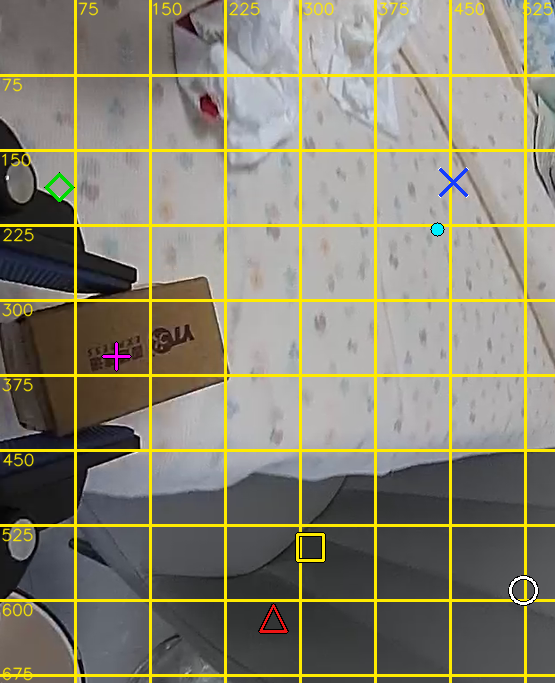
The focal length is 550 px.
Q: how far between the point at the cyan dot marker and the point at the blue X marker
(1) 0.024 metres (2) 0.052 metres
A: (2) 0.052 metres
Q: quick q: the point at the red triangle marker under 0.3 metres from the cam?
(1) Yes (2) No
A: (2) No
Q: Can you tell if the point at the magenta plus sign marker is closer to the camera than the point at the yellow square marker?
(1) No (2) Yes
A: (2) Yes
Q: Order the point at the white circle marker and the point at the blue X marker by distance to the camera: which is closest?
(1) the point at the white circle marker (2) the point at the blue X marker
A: (2) the point at the blue X marker
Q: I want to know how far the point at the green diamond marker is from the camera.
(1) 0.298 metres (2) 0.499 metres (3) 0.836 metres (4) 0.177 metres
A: (4) 0.177 metres
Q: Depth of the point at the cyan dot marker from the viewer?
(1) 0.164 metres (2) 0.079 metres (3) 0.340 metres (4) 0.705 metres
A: (3) 0.340 metres
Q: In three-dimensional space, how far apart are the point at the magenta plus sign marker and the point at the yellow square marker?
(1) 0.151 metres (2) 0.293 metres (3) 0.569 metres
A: (3) 0.569 metres
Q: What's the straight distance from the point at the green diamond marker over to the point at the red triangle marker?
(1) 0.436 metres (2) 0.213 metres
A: (1) 0.436 metres
